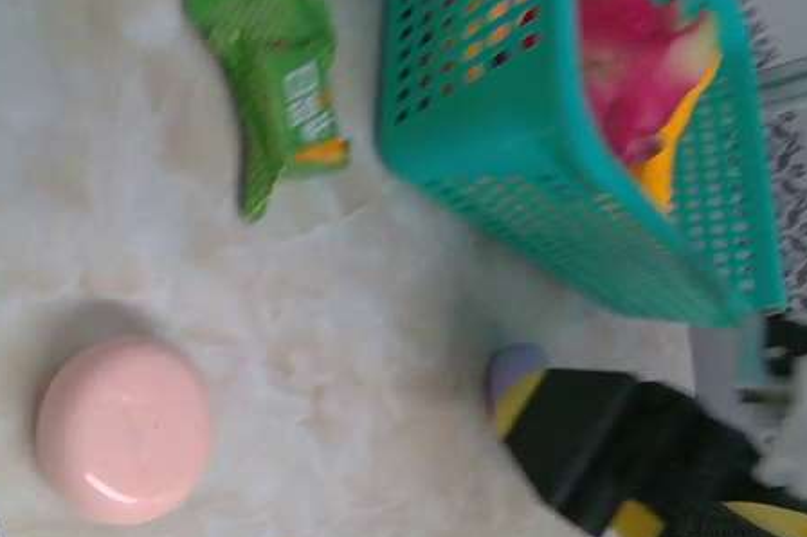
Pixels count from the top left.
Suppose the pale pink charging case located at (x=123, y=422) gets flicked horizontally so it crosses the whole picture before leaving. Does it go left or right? right
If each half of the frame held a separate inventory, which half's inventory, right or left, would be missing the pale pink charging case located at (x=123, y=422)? right
